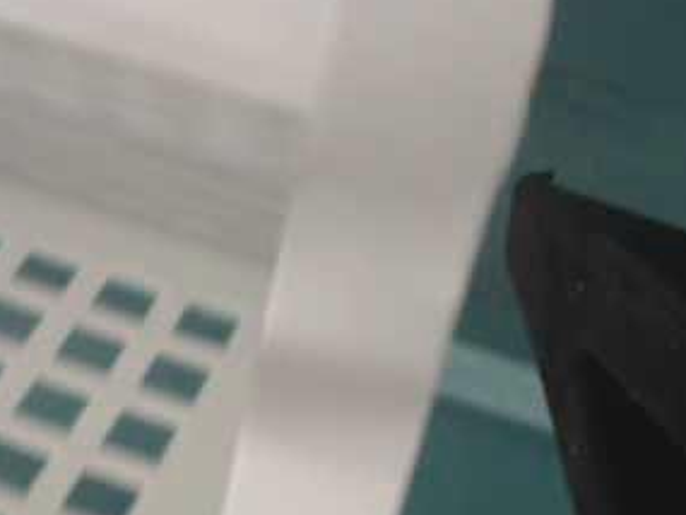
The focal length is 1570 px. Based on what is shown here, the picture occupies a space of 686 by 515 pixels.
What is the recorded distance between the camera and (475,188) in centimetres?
13.4

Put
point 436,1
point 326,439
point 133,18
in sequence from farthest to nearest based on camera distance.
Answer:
point 133,18, point 326,439, point 436,1

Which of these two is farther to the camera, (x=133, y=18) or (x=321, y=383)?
(x=133, y=18)

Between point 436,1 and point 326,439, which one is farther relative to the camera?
point 326,439

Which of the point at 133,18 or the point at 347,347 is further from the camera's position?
the point at 133,18

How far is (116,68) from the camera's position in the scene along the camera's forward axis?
265 millimetres

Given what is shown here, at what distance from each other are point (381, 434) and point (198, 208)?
12.9 cm

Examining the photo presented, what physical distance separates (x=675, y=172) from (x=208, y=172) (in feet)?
0.255

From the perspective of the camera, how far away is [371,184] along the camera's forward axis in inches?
5.36

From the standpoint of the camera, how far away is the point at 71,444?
24.5 cm

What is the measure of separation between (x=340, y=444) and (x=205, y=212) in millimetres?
127

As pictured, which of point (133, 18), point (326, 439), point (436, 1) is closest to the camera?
point (436, 1)

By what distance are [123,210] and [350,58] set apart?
0.154 metres

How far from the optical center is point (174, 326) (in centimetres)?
27.0

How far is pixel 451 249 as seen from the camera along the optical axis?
13.8 cm

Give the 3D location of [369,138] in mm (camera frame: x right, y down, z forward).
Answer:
(2, -10, 134)

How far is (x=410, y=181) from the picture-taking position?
135mm

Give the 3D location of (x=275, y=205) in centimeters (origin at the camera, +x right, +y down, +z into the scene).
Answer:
(-1.2, -0.9, 27.1)

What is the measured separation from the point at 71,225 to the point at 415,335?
0.477 ft

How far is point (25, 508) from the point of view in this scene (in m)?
0.235

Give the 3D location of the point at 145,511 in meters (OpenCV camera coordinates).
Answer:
(-0.030, 0.039, 0.237)

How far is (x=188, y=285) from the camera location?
0.898 feet
